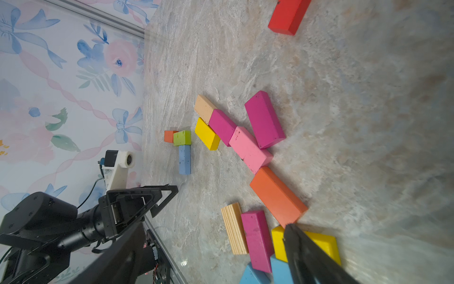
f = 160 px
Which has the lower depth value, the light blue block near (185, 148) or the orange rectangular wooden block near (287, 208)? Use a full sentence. Of the light blue block near (185, 148) and the orange rectangular wooden block near (287, 208), the shallower in depth is the orange rectangular wooden block.
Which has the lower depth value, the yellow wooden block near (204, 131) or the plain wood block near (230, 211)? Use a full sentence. Of the yellow wooden block near (204, 131) and the plain wood block near (230, 211), the shallower in depth is the plain wood block.
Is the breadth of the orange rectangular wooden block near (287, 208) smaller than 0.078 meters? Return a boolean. True
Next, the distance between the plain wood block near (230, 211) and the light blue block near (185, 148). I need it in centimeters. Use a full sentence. The plain wood block near (230, 211) and the light blue block near (185, 148) sit about 16.7 centimeters from each other.
